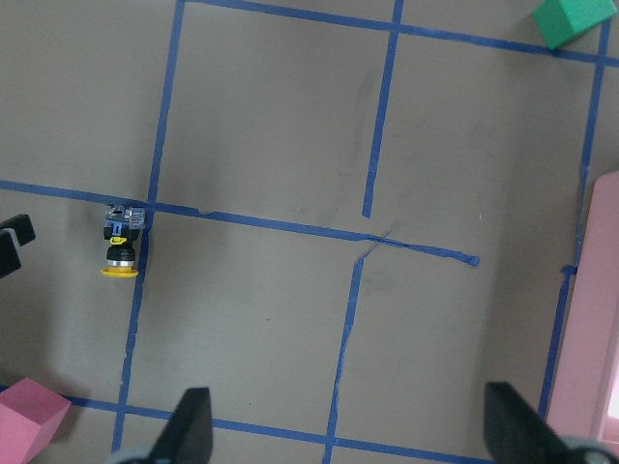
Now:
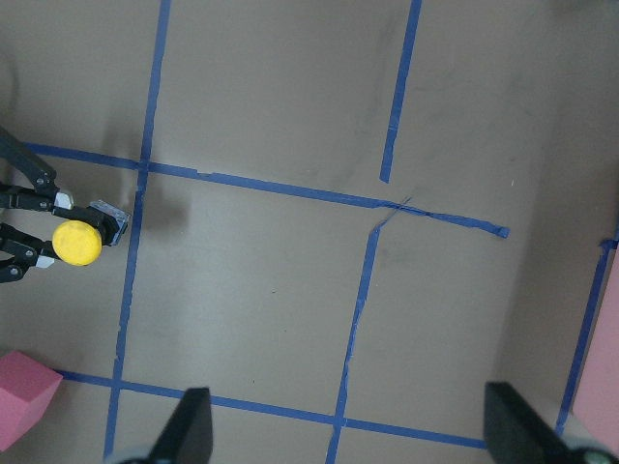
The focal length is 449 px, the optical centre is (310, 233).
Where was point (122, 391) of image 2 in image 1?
[127, 416]
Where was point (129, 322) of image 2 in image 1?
[134, 349]
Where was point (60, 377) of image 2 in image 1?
[68, 403]
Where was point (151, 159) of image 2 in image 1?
[157, 200]
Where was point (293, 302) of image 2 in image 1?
[286, 328]
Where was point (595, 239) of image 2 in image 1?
[556, 266]
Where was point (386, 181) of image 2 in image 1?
[368, 216]
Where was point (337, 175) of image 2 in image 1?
[323, 212]
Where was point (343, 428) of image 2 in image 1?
[335, 447]
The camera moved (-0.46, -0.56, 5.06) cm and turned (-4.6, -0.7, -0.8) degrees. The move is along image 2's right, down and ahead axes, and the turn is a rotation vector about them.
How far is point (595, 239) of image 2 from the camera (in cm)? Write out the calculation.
Match in image 1: (556, 266)
Lens distortion: small
Without the rotation = (556, 266) rotated by (4.6, 0.7, 0.8) degrees = (562, 233)
Parallax in x = 562 − 595 = -33 px
Pixels from centre = 562 − 310 = 252 px
Depth = (focal length × move right − pixels from centre × move ahead) ÷ parallax = (449 × (-0.46) − 252 × 5.06) ÷ (-33) = (-206.54 − 1275.12) ÷ (-33) = -1481.66 ÷ (-33) = 44.9 cm
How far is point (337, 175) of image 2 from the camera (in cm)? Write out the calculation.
Match in image 1: (323, 212)
Lens distortion: small
Without the rotation = (323, 212) rotated by (4.6, 0.7, 0.8) degrees = (329, 176)
Parallax in x = 329 − 337 = -8 px, too small to triangulate
Depth by eye ≈ 45.5 cm
